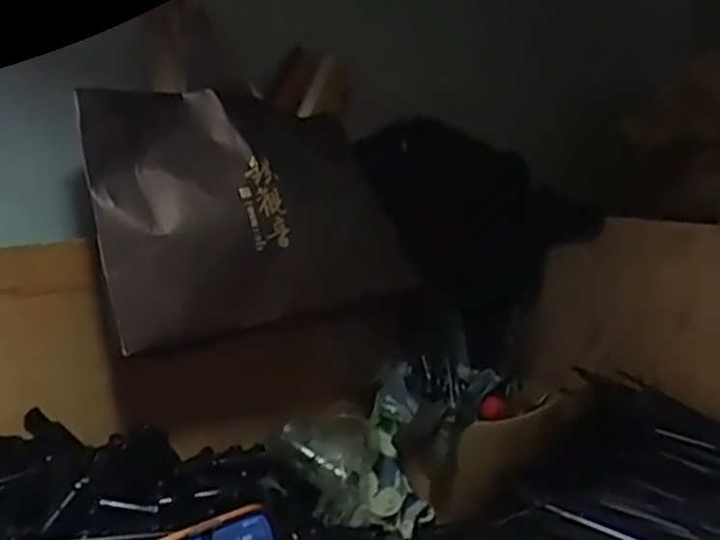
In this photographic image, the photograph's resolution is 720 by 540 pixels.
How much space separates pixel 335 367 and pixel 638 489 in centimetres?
33.2

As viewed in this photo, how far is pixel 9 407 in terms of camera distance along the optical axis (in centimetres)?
64.4

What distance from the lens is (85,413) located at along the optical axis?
2.251ft

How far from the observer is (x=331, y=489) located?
751 mm

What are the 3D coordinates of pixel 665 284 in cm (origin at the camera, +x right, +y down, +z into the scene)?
(32.4, 1.6, 81.7)

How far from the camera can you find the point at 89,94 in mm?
614

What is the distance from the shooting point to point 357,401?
84.2 centimetres

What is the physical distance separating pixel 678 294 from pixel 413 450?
324 millimetres

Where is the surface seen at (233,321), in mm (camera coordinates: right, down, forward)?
(-108, 44, 656)

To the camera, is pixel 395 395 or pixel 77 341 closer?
pixel 77 341

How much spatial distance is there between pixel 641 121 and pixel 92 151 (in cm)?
63.2

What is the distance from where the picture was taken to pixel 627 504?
684 mm

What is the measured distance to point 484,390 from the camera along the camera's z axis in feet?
2.54

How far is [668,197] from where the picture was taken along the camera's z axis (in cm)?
93.0

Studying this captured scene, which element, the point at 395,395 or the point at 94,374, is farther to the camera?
the point at 395,395

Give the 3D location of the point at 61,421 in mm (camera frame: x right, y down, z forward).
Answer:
(-260, 132, 671)

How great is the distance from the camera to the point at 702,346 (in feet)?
2.67

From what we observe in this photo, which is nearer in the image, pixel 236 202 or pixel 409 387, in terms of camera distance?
pixel 236 202

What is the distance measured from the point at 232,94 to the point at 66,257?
218 millimetres

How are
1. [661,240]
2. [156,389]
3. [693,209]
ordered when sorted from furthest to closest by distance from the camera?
[693,209], [661,240], [156,389]

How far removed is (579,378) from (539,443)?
14.9 cm

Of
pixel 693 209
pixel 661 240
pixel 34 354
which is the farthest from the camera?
pixel 693 209

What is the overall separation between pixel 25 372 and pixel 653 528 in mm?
546
